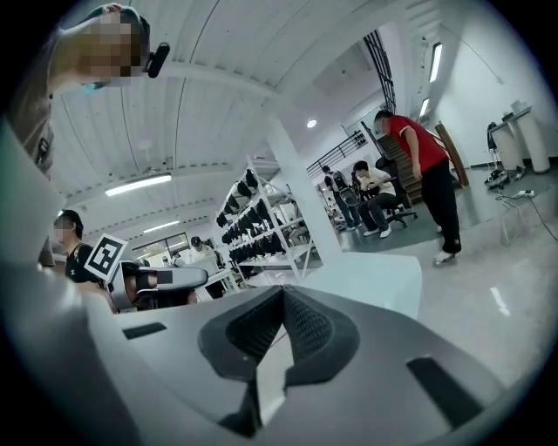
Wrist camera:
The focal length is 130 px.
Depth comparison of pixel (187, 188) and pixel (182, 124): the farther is pixel (187, 188).
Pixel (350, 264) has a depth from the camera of 0.67 meters.
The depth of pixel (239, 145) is 2.52 meters.
